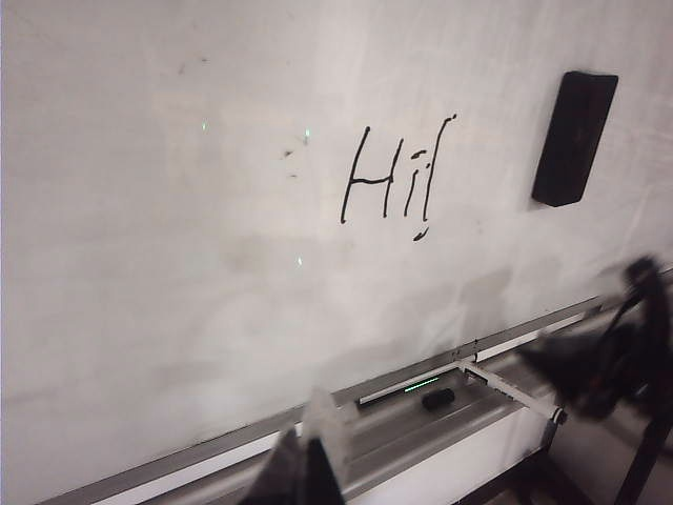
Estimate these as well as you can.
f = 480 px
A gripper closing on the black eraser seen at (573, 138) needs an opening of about 5.3 centimetres.
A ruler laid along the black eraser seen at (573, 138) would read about 12.7 centimetres.
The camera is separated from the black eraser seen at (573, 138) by 45.7 centimetres.
